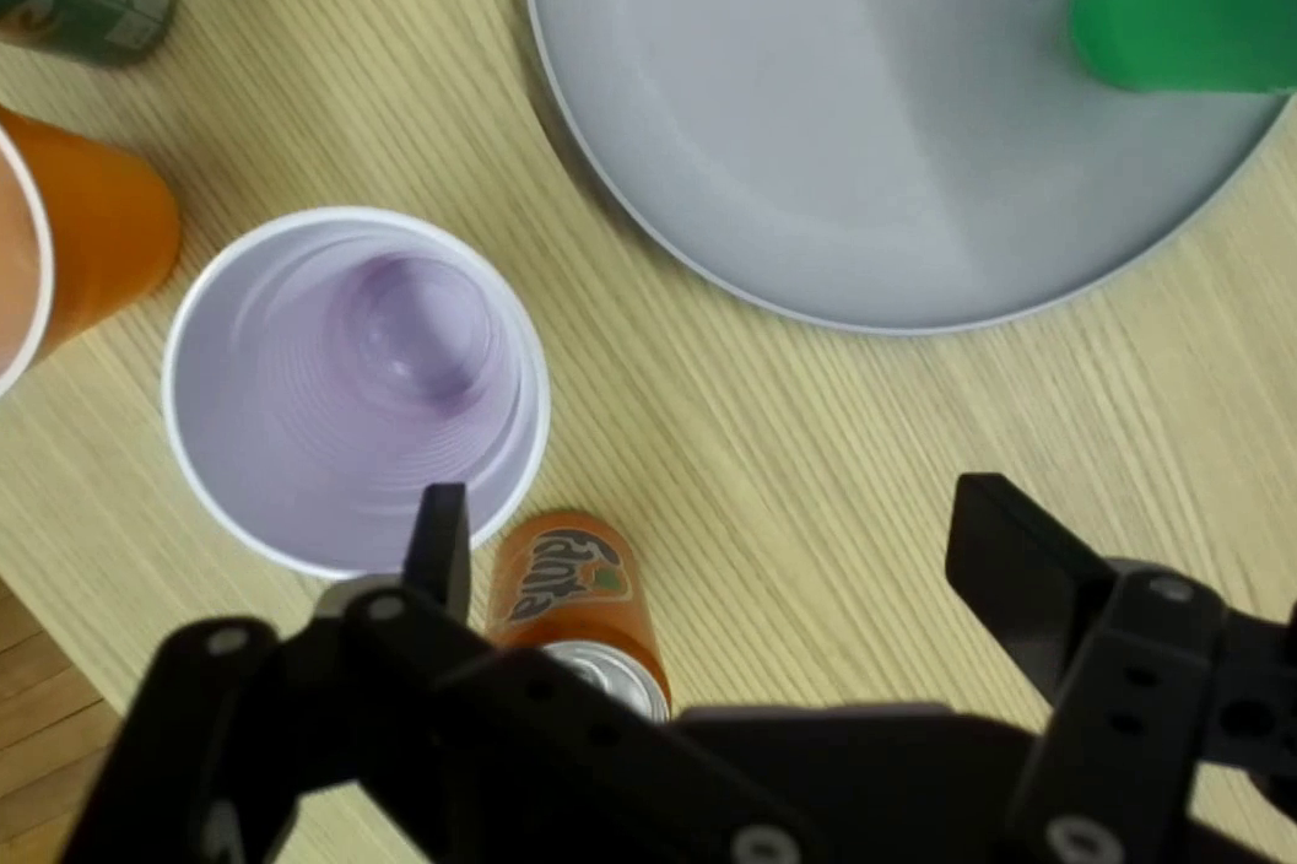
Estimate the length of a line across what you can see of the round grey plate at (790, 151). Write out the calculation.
Physical span ≈ 22.5 cm
Edges: (585, 157), (1248, 157)
Apparent span = 1248 - 585 = 663 px
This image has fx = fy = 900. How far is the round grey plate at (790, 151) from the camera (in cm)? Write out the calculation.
Depth = focal length × physical span / apparent span = 900 × 22.5 / 663 = 30.5 cm
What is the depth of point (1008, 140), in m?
0.310
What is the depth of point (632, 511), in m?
0.346
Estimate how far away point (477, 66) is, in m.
0.307
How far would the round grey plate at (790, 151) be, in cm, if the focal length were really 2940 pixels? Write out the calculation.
Depth = focal length × physical span / apparent span = 2940 × 22.5 / 663 = 99.8 cm
